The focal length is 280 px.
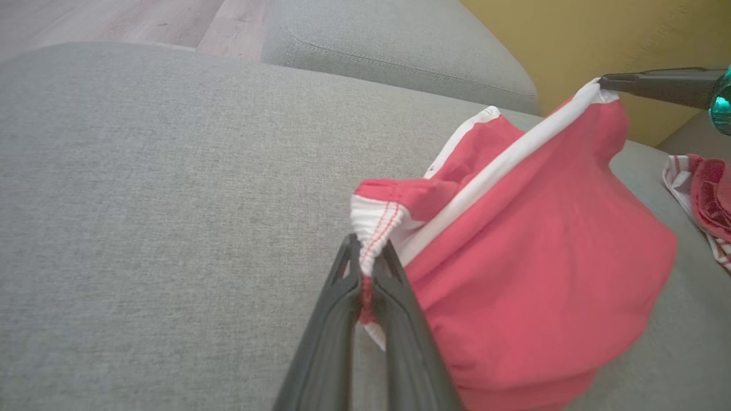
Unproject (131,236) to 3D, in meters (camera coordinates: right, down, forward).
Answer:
(-0.120, 0.009, 0.139)

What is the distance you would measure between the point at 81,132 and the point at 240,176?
10.9 centimetres

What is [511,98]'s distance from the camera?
546 millimetres

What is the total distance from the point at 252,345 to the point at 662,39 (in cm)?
72.8

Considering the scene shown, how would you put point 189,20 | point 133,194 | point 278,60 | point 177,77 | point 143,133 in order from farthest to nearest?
point 189,20 > point 278,60 > point 177,77 > point 143,133 > point 133,194

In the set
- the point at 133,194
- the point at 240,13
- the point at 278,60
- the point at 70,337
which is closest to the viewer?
the point at 70,337

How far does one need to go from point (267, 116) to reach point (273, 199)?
89mm

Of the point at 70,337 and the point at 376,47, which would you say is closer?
the point at 70,337

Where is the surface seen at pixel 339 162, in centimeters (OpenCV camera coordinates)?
(-1.9, -4.1, 20.7)

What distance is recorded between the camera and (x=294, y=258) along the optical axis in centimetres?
15.2

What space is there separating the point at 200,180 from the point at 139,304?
78mm

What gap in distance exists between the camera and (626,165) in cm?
34.1

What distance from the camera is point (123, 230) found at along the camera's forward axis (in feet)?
0.459

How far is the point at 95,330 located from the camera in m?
0.112

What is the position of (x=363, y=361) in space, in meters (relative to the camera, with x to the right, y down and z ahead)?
(-0.001, 0.068, 0.131)

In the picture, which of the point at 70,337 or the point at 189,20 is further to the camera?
the point at 189,20

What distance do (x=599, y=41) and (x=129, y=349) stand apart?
779 mm

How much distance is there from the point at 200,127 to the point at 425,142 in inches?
7.13

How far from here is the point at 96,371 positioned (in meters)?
0.105

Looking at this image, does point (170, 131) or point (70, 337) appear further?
point (170, 131)

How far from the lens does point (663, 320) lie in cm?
19.5

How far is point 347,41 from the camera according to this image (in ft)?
1.462

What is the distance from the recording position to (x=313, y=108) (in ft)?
0.810
